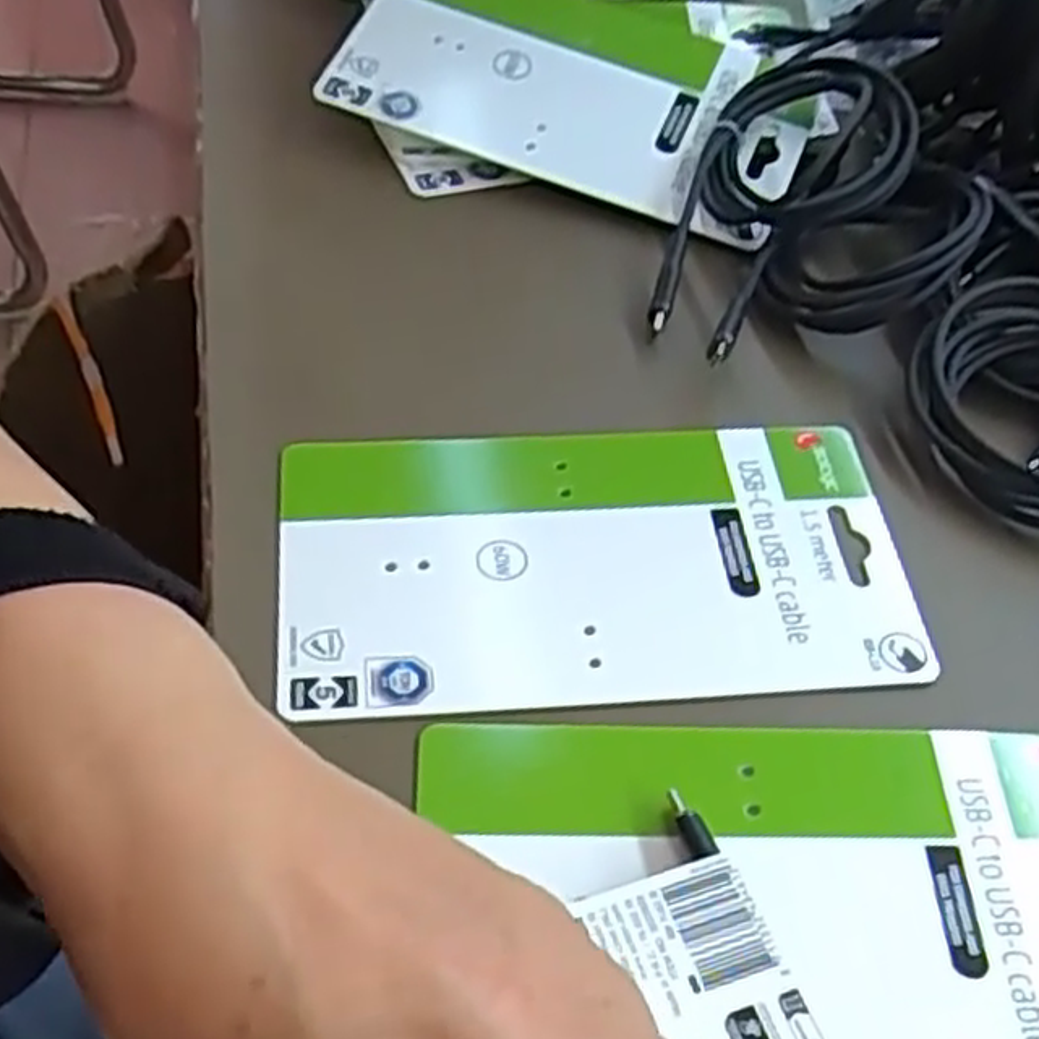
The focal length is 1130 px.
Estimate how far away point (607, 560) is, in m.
0.325
